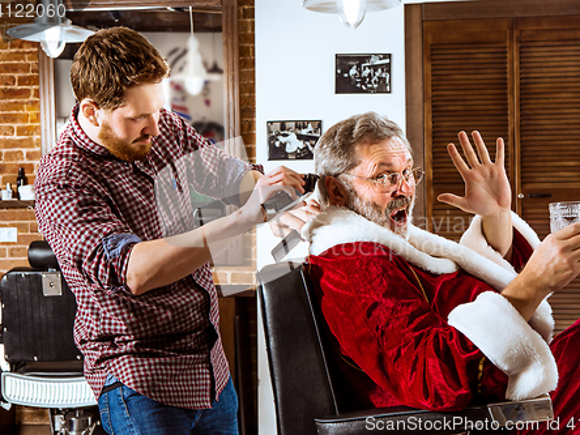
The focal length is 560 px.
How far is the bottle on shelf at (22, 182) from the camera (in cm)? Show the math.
Opposite edges: (19, 167), (19, 199)
Real size ≈ 20.4 cm
Size in the image = 199 - 167 = 32 px
Depth = focal length × real size / size in the image = 560 × 20.4 / 32 = 357.0 cm
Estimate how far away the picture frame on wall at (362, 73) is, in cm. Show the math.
Opposite edges: (334, 73), (391, 73)
Real size ≈ 33.0 cm
Size in the image = 391 - 334 = 57 px
Depth = focal length × real size / size in the image = 560 × 33.0 / 57 = 324.2 cm
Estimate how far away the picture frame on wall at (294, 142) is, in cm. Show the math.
Opposite edges: (267, 134), (321, 134)
Real size ≈ 31.9 cm
Size in the image = 321 - 267 = 54 px
Depth = focal length × real size / size in the image = 560 × 31.9 / 54 = 330.8 cm
